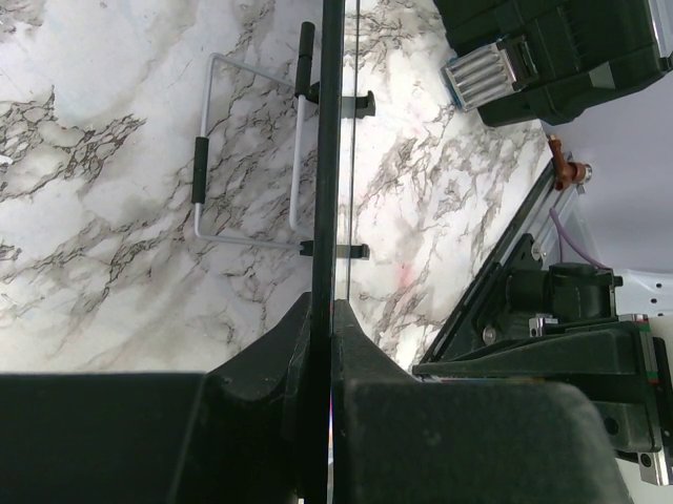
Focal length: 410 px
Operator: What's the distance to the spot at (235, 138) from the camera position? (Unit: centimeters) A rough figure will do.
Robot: 35 cm
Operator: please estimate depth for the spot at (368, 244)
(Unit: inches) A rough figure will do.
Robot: 18 in
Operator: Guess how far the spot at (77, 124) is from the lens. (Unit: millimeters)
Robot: 279 mm
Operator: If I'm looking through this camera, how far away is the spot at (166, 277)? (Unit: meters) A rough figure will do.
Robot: 0.32 m
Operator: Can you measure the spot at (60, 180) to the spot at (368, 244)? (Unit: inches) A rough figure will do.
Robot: 11 in
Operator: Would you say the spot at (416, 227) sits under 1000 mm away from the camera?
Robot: yes
